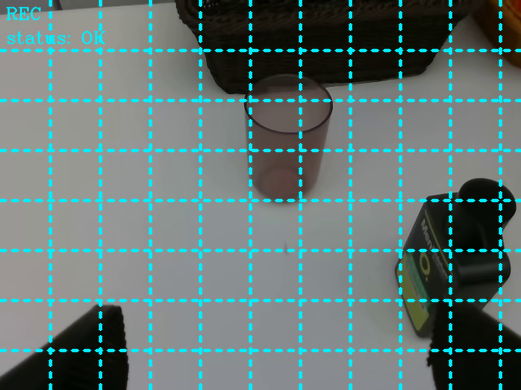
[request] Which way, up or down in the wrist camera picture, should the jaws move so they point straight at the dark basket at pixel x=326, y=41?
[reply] Up, in its own frame.
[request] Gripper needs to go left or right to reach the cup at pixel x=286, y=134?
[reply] The cup at pixel x=286, y=134? right.
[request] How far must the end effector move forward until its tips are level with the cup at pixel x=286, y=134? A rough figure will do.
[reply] About 24 centimeters.
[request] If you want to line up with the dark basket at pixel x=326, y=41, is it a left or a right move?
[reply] The answer is right.
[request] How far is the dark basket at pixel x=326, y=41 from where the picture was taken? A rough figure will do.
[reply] It's about 47 centimeters away.
